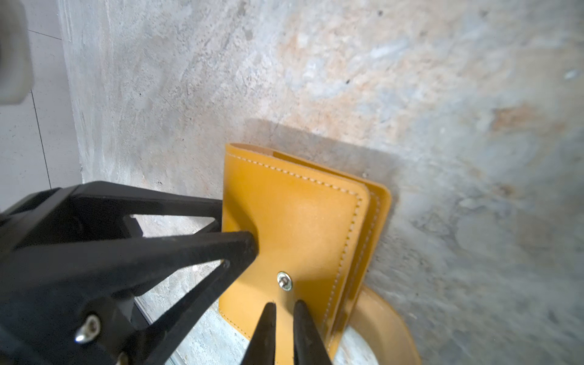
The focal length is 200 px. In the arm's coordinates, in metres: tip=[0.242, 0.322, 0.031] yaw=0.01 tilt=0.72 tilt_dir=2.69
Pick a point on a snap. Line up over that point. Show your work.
Snap: pixel (284, 281)
Going straight down, the gripper lands at: (287, 306)
Gap right in the picture ≈ -0.002 m
Gap up in the picture ≈ 0.012 m
Picture right, in the arm's axes = (cos(yaw), sin(yaw)) = (cos(0.01), sin(0.01)) = (1.000, 0.010)
Picture up, in the arm's axes = (-sin(yaw), cos(yaw)) = (-0.010, 1.000)
Move = gap right × picture right + gap up × picture up = -0.002 × (1.000, 0.010) + 0.012 × (-0.010, 1.000) = (-0.002, 0.012) m
Target = tip + move = (0.242, 0.322) + (-0.002, 0.012) = (0.240, 0.334) m
Distance to move = √((-0.002)² + 0.012²) = 0.012 m
Lined up to begin with (within 0.02 m)? 0.012 < 0.02, so yes
